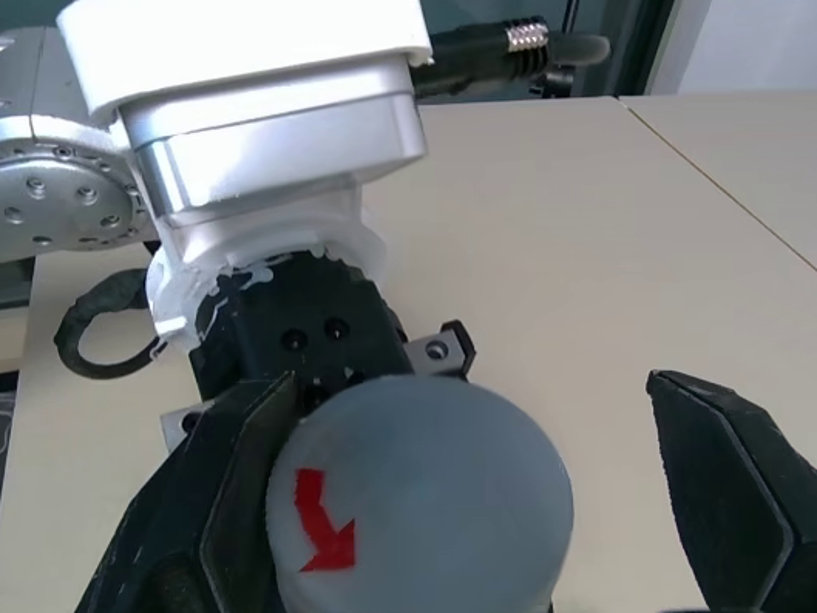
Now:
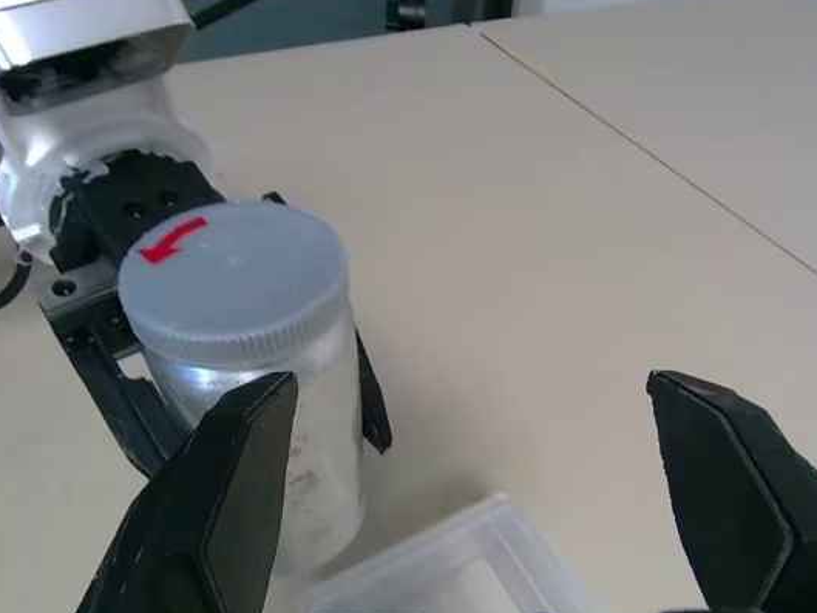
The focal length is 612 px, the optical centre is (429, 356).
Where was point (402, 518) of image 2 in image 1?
out of view
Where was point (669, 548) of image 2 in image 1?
out of view
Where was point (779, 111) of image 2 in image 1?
out of view
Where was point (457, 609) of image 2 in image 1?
out of view
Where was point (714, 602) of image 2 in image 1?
on the gripper
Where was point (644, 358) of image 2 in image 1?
hidden
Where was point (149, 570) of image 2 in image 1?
on the gripper
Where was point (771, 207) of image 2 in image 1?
out of view
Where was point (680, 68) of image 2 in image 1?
out of view
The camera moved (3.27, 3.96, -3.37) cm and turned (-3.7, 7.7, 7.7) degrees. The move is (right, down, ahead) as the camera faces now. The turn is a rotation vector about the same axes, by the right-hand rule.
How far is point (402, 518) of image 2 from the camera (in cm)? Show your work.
In image 1: out of view, so can't triangulate
Depth ≈ 31.6 cm
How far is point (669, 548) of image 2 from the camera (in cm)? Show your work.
In image 1: out of view, so can't triangulate
Depth ≈ 31.1 cm
